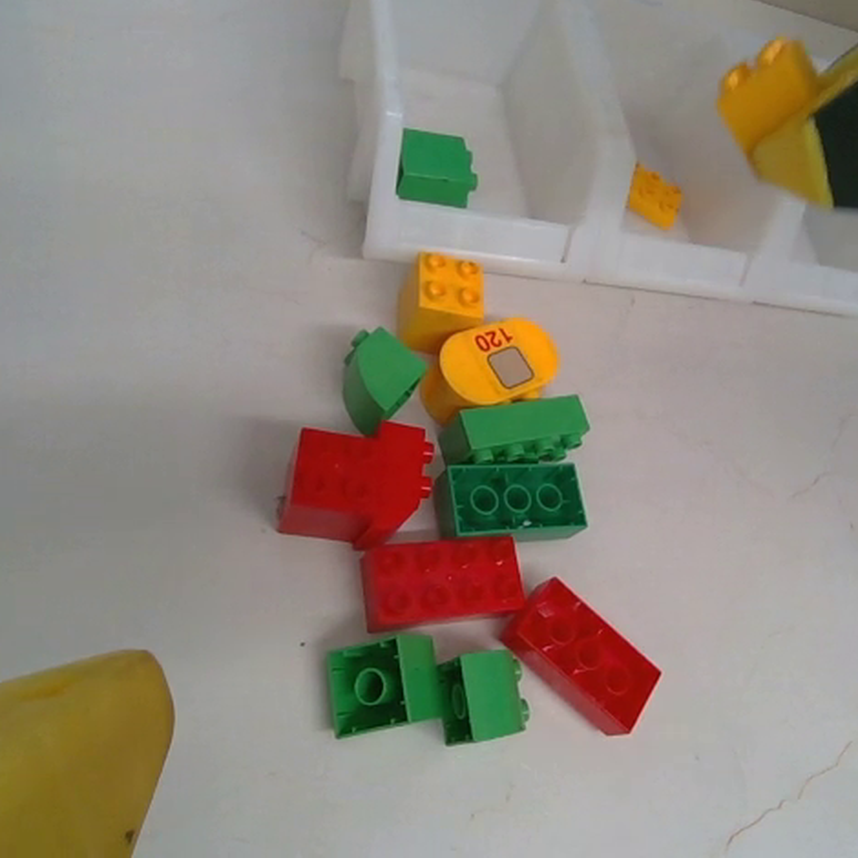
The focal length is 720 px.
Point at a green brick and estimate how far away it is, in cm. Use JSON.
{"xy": [532, 502], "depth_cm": 32.6}
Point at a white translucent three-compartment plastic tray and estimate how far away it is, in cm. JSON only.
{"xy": [568, 83], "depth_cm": 38.7}
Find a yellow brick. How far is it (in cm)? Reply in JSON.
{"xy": [442, 296], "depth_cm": 32.6}
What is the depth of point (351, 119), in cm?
40.2
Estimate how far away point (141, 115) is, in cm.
34.8
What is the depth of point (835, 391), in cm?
47.5
